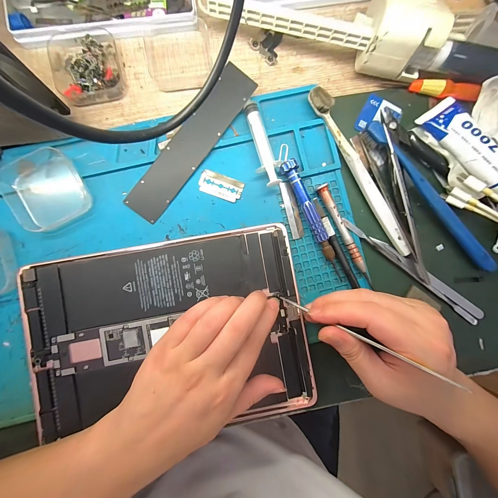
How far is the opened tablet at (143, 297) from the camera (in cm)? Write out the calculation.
Edge pixels: (27, 360), (301, 314)
Physical size across the view ≈ 26.1 cm
Apparent size = √((301 - 27)² + (360 - 314)²) = 278 px
Focal length ≈ 230 px
Distance from the camera = focal length · physical size / apparent size = 230 · 26.1 / 278 = 21.6 cm
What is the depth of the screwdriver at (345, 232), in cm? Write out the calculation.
Edge pixels: (320, 184), (370, 287)
Physical size across the view ≈ 11.2 cm
Apparent size = √((370 - 320)² + (287 - 184)²) = 114 px
Distance from the camera = focal length · physical size / apparent size = 230 · 11.2 / 114 = 22.6 cm
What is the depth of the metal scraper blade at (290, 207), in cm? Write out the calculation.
Edge pixels: (284, 181), (299, 239)
Physical size across the view ≈ 5.9 cm
Apparent size = √((299 - 284)² + (239 - 181)²) = 60 px
Distance from the camera = focal length · physical size / apparent size = 230 · 5.9 / 60 = 22.6 cm
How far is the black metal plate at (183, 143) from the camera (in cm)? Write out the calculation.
Edge pixels: (244, 73), (137, 213)
Physical size across the view ≈ 17.0 cm
Apparent size = √((244 - 137)² + (213 - 73)²) = 176 px
Distance from the camera = focal length · physical size / apparent size = 230 · 17.0 / 176 = 22.2 cm
